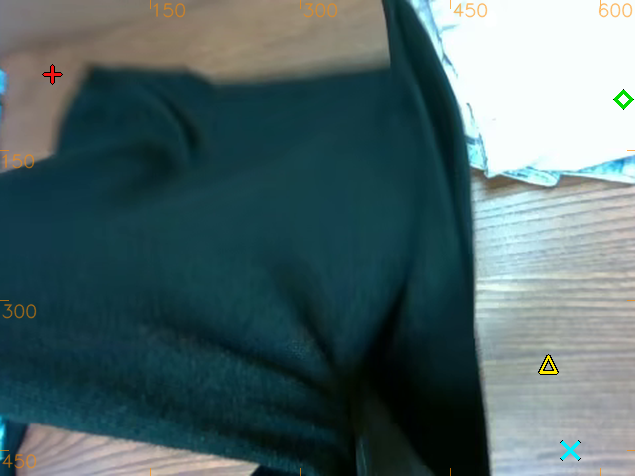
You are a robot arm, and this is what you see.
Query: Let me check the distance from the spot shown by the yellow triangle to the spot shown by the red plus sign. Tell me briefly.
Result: I get 29.0 inches.
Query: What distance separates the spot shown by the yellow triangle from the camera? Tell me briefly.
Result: It's roughly 15.4 inches from the lens.
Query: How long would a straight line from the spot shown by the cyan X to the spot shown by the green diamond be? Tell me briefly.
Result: Close to 12.3 inches.
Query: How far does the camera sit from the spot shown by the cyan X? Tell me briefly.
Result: The spot shown by the cyan X sits about 14.9 inches away.
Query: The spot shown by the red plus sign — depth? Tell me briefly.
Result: I'd say 25.0 inches.
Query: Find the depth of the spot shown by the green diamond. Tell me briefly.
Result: I'd say 12.8 inches.
